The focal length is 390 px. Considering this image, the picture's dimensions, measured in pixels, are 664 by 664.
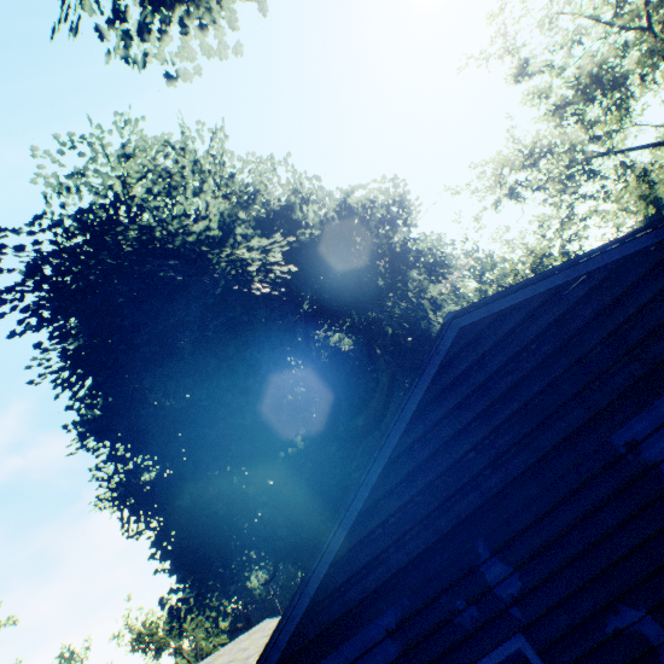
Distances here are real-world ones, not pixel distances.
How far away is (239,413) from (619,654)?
16097mm

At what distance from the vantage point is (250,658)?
28.9 m

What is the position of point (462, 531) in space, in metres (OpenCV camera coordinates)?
(1.70, 2.58, 5.20)

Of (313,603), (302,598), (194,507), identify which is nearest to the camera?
(302,598)

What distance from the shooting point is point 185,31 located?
771 centimetres

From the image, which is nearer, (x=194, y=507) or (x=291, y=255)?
(x=291, y=255)

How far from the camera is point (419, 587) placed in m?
5.28

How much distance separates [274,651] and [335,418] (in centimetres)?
1442

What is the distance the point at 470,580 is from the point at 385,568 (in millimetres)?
1107

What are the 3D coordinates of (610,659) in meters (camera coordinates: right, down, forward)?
(2.93, 3.44, 4.32)

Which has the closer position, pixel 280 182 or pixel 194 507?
pixel 194 507

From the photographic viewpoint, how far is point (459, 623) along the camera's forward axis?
16.4 feet

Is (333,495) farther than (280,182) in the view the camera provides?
No

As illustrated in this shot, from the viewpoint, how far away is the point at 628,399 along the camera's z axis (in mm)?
4740

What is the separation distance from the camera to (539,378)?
5.21m

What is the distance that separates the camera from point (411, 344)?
27304 millimetres

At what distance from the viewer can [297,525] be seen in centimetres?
1929

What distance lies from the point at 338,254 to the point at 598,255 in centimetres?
1438

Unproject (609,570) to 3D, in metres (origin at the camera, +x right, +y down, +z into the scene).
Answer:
(3.06, 2.62, 4.48)

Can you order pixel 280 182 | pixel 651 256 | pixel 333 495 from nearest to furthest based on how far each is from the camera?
pixel 651 256 → pixel 333 495 → pixel 280 182

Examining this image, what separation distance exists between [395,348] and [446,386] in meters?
20.9

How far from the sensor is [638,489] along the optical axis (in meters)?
4.52

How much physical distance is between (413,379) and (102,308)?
15.5 meters
